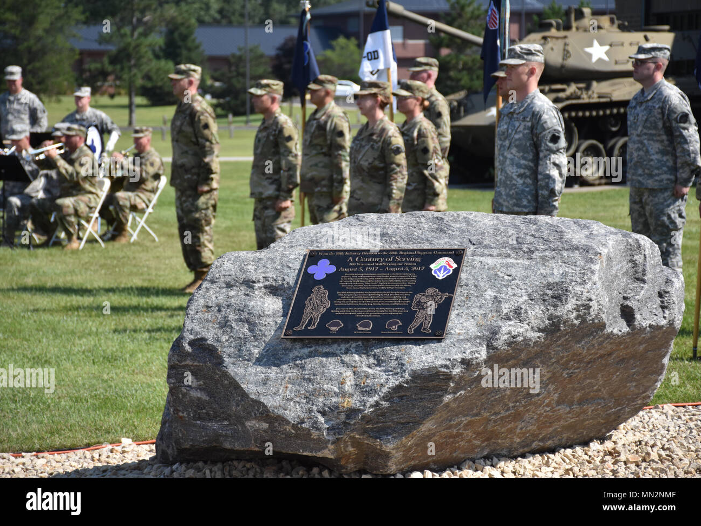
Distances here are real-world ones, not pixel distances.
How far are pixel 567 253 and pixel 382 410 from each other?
1.18m

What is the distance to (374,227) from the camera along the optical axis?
4.47 meters

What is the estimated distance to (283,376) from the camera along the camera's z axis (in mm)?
3678

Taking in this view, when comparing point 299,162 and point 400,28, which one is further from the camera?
point 400,28

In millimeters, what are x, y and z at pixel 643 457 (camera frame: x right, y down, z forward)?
(1490, 989, 4246)

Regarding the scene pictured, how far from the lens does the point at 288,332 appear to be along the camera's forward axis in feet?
12.6

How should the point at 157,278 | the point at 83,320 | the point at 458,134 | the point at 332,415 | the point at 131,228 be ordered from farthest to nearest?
the point at 458,134
the point at 131,228
the point at 157,278
the point at 83,320
the point at 332,415

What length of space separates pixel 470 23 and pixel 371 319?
32.2 meters

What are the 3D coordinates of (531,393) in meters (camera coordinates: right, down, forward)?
(0.83, 0.60, 3.84)

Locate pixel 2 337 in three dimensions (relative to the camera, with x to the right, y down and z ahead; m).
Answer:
(-2.97, 0.64, 7.12)

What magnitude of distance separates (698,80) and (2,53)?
3724cm

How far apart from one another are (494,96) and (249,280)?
15.2 meters

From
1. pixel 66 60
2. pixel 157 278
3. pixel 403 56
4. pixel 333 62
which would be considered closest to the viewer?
pixel 157 278

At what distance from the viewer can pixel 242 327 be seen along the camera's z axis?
12.8ft

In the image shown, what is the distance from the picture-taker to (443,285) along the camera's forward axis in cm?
390

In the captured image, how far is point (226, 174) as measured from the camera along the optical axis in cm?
2136

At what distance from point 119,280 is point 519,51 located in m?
5.75

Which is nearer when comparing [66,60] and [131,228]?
[131,228]

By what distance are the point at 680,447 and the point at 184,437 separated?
2.55 metres

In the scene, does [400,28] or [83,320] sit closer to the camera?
[83,320]

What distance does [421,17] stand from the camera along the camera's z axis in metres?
15.3

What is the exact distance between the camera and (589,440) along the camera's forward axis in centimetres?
437

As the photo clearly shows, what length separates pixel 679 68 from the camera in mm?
17842
